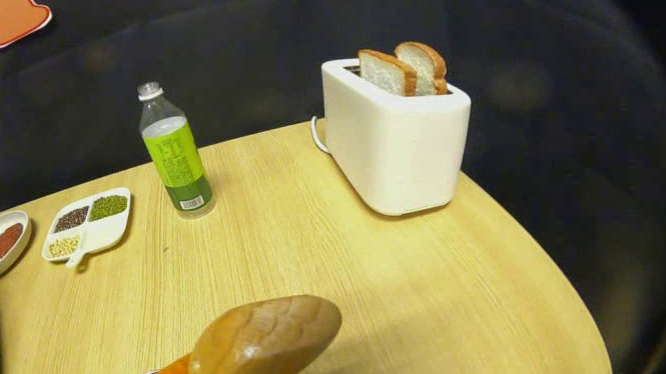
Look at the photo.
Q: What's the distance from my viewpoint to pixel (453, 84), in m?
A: 0.682
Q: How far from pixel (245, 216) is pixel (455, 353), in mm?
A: 306
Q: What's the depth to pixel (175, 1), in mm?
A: 408
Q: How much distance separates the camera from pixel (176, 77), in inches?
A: 19.4
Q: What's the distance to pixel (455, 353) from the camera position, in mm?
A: 238
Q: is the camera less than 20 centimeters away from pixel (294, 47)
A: no
